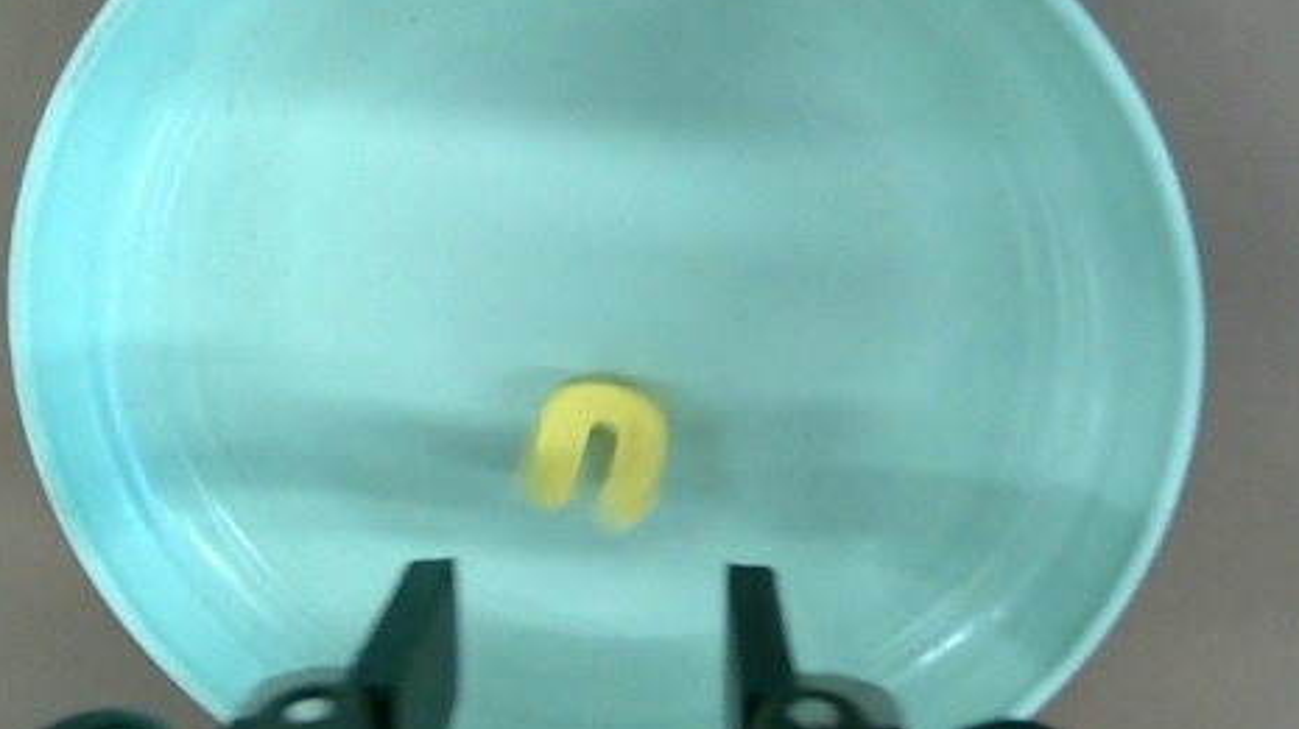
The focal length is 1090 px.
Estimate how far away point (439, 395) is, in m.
0.206
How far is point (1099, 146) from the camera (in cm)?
17.0
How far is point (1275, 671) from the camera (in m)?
0.225
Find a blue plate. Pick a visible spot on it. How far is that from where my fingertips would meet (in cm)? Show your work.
Where the fingertips would meet: at (595, 629), depth ≈ 16.4 cm
Blue plate: at (537, 85), depth ≈ 18.7 cm
Ahead = object depth − fingertip depth = 18.7 − 16.4 = 2.3 cm
Right of the fingertips ≈ -1.1 cm
Down from the fingertips ≈ -8.6 cm
Total distance = √(ahead² + right² + down²) = √(2.3² + (-1.1)² + (-8.6)²) = 9.0 cm
